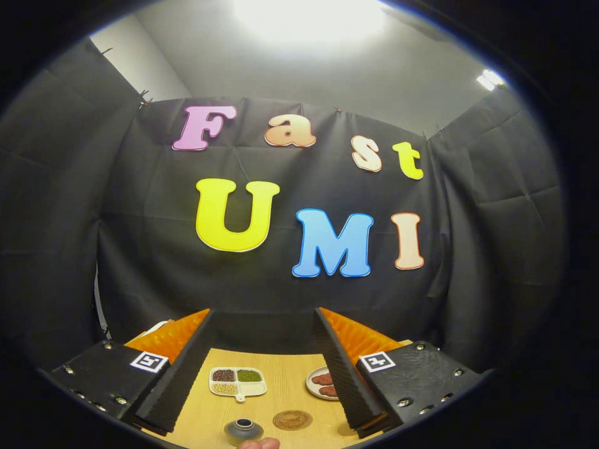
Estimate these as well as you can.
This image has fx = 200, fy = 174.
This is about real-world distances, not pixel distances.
[request] dist the spot at [386, 267] to the spot at [238, 323]?
[reply] 63.9 centimeters
[request] Tell me: the spot at [161, 335] or the spot at [323, 285], which is nearer the camera?
[reply] the spot at [161, 335]
[request] Tell me the distance from the camera to the spot at [296, 378].
[reply] 40.2 centimeters
[request] Does the spot at [316, 279] fall at a range of less than 33 centimeters from the camera? Answer yes or no.
[reply] no
[request] Which is the more distant of the spot at [238, 323] and the spot at [386, 267]?
[reply] the spot at [386, 267]
